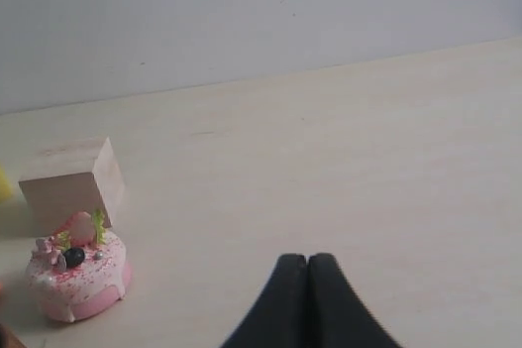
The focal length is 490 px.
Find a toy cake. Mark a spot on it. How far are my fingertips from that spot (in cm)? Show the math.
Where the fingertips would meet: at (309, 290), depth ≈ 12.0 cm
Toy cake: at (78, 270), depth ≈ 33.1 cm
Ahead = object depth - fingertip depth = 33.1 - 12.0 = 21.1 cm
Right of the fingertips ≈ -15.2 cm
Down from the fingertips ≈ 4.5 cm
Total distance = √(ahead² + right² + down²) = √(21.1² + (-15.2)² + 4.5²) = 26.4 cm
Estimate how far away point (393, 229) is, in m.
0.391
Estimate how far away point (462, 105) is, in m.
0.552
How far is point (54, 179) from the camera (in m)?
0.401
